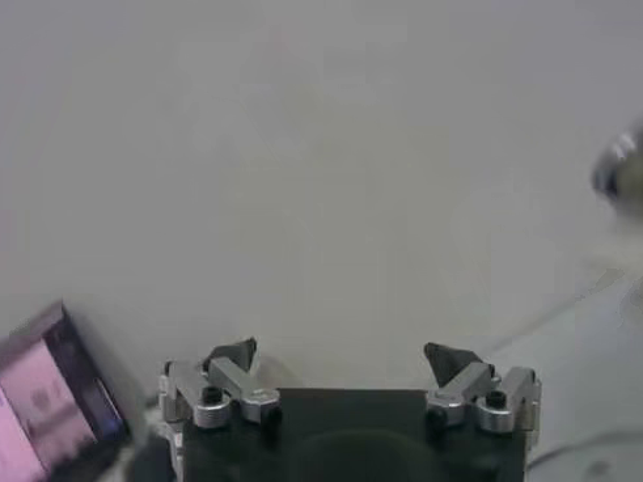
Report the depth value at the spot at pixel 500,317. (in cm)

63.9cm

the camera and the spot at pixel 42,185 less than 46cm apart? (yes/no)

no

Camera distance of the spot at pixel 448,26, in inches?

23.3in

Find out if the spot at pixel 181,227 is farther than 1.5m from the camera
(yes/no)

no

